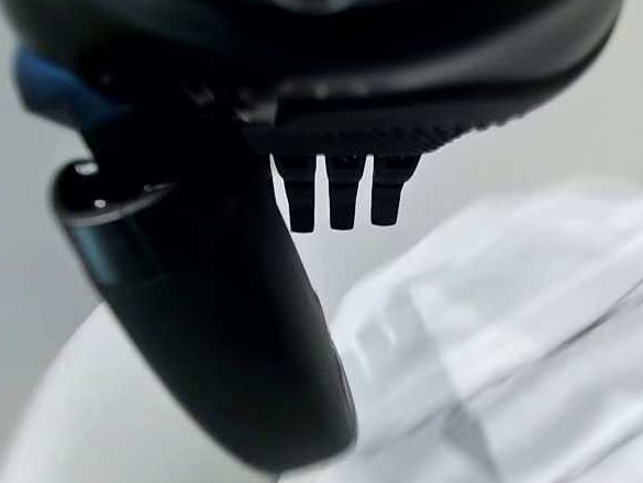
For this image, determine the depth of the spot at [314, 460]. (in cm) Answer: 7.0 centimeters
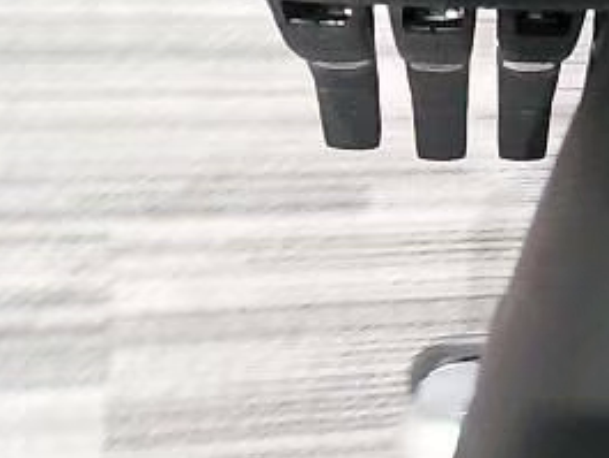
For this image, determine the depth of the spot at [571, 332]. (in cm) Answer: 6.6 centimeters
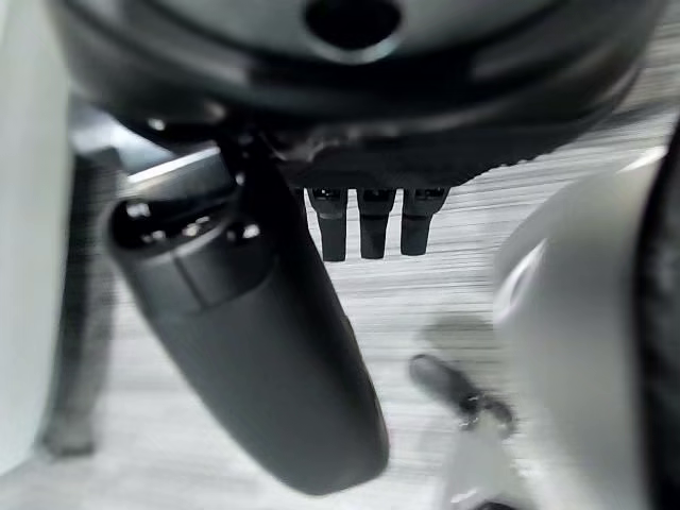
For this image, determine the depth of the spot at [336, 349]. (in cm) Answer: 7.6 centimeters
